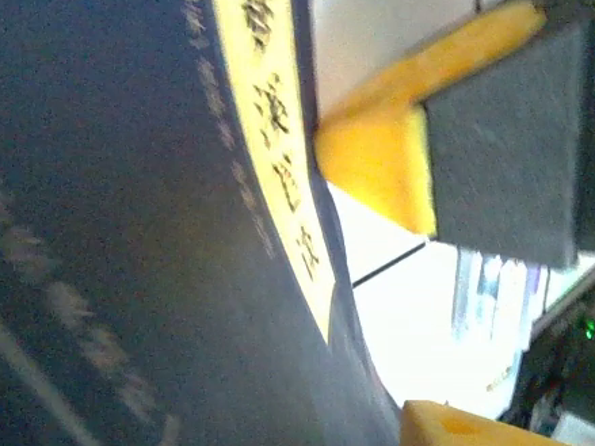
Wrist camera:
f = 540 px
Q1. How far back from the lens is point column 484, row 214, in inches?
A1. 4.9 in

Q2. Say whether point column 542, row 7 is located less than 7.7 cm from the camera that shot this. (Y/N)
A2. N

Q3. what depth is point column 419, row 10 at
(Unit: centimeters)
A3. 17.0 cm

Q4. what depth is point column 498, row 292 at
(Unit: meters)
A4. 0.231 m

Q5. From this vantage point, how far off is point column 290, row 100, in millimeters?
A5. 129 mm

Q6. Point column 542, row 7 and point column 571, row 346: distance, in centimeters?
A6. 27.9 cm

